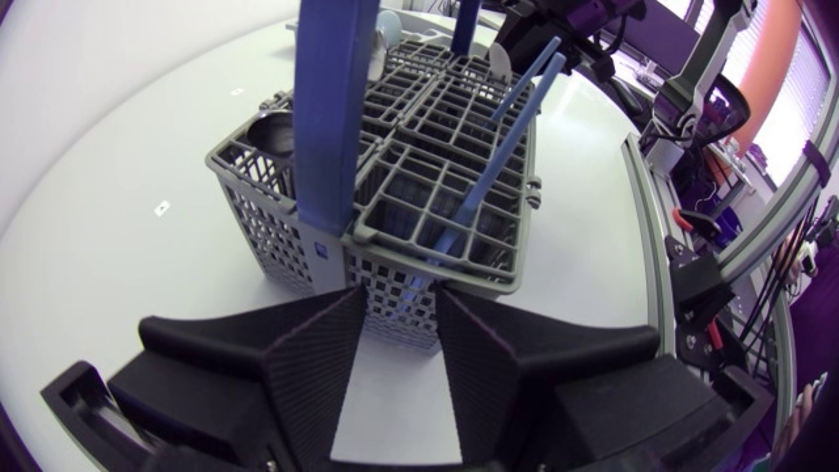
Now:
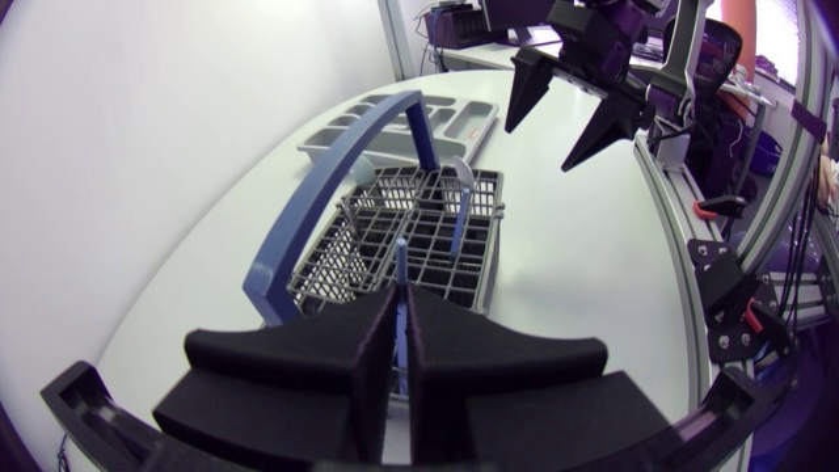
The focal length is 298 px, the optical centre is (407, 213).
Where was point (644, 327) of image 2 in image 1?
[610, 302]
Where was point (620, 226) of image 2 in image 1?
[598, 200]
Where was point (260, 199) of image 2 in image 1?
[227, 67]
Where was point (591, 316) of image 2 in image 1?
[561, 271]
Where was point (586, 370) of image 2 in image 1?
on the gripper
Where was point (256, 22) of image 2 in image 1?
out of view
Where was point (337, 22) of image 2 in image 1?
out of view
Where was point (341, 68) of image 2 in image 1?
out of view
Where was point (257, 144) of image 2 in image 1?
[243, 21]
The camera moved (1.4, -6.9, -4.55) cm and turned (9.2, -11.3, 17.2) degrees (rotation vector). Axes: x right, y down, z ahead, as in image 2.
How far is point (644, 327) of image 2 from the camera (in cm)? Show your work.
In image 1: (610, 302)
Lens distortion: too large to triangulate
Depth by eye ≈ 22.5 cm
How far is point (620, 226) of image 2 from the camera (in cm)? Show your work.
In image 1: (598, 200)
Lens distortion: too large to triangulate
Depth by eye ≈ 33.1 cm
